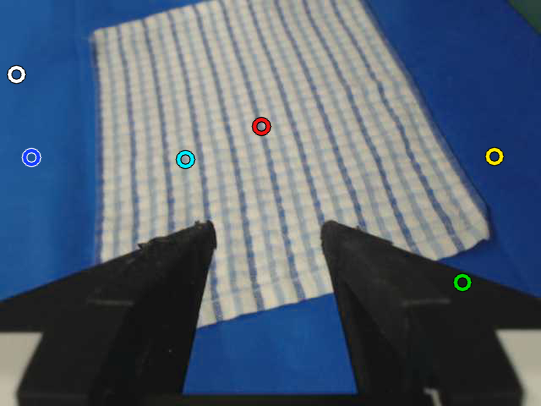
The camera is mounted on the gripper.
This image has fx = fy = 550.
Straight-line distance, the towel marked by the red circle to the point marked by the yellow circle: 18.2 cm.
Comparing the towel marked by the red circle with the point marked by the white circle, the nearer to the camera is the towel marked by the red circle.
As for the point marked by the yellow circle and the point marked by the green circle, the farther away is the point marked by the yellow circle.
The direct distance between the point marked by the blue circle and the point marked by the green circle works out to 43.2 cm.
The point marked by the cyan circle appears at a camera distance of 44.0 cm.
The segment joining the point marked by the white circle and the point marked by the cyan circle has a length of 22.4 cm.
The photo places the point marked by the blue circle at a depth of 45.8 cm.
